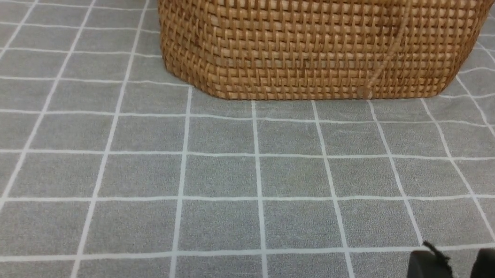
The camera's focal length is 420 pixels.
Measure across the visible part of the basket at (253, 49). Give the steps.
Real span ~ 25.3 cm
Opposite edges: (161, 49), (471, 49)
Span in the image = 471 - 161 = 310 px
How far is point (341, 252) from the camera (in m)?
0.24
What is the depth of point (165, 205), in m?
0.25
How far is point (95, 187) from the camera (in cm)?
25.3
